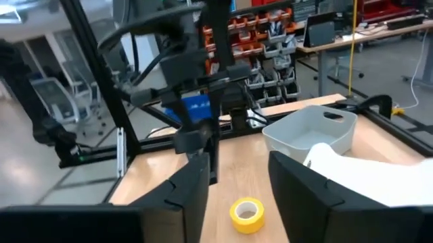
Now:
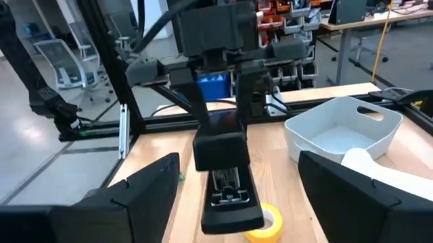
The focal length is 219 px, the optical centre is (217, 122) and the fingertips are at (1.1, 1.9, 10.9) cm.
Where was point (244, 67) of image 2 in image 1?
[211, 85]
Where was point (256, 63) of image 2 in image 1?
[219, 81]
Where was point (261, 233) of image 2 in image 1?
[245, 221]
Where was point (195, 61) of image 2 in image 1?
[177, 86]
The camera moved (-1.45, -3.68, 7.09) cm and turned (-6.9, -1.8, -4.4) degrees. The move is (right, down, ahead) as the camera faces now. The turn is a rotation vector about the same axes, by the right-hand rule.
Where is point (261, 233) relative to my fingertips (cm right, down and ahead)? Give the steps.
Match in image 1: (245, 221)
Lens distortion: small
With the camera's turn undone = (245, 221) rotated by (6.9, 1.8, 4.4) degrees = (244, 193)
Parallax in y = 193 − 233 = -40 px
Pixels from centre = 193 − 122 = 71 px
Depth = (focal length × move down − pixels from centre × move ahead) / parallax = (219 × (-3.68) − 71 × 7.09) / (-40) = (-805.92 − 503.39) / (-40) = -1309.31 / (-40) = 32.7 cm
Right of the camera = (x − centre x) × depth / focal length = (261 − 217) × 32.7 / 219 = 6.6 cm
Down from the camera = (y − centre y) × depth / focal length = (233 − 122) × 32.7 / 219 = 16.6 cm
From the fingertips = (right, down, depth) − fingertips = (6.6, 16.6, 32.7) − (1.1, 1.9, 10.9) = (5.5, 14.7, 21.8) cm
Between the fingers? no
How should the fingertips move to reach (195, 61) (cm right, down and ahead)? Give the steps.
Match in image 1: (177, 86)
Lens distortion: small
With the camera's turn undone = (177, 86) rotated by (6.9, 1.8, 4.4) degrees = (187, 56)
Parallax in x = 187 − 195 = -8 px, too small to triangulate
Estimated depth ≈ 22.4 cm
Right of the camera = (x − centre x) × depth / focal length = (195 − 217) × 22.4 / 219 = -2.3 cm
Down from the camera = (y − centre y) × depth / focal length = (61 − 122) × 22.4 / 219 = -6.2 cm
From the fingertips = (right, down, depth) − fingertips = (-2.3, -6.2, 22.4) − (1.1, 1.9, 10.9) = (-3.4, -8.1, 11.5) cm
Between the fingers? no
